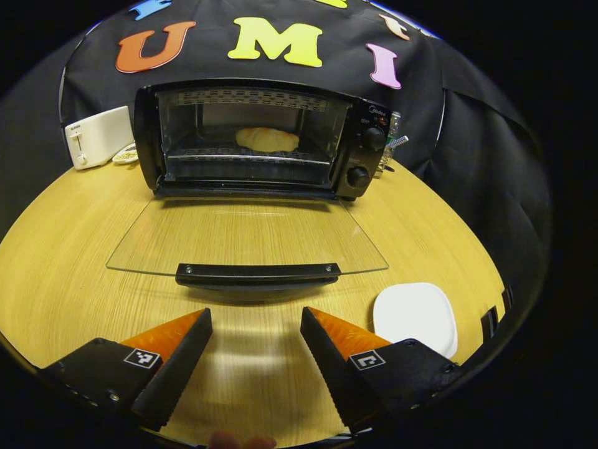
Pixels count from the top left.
Q1. Please report the distance between the lens and the surface at <127, 221>. Report lengths in inches. Leave out the unit.
A1. 7.4

Q2. Between the surface at <124, 115> and the surface at <349, 225>, what's the distance? Report lengths in inches. Leave out the unit.
A2. 25.3

Q3. Tell me how far into the scene the surface at <174, 338> sits, measured from the camera. Report lengths in inches. Leave out the unit.
A3. 3.1

Q4. Can you tell how much farther the camera is from the surface at <124, 115> than from the surface at <113, 309>? Report lengths in inches. Leave out the unit.
A4. 8.0

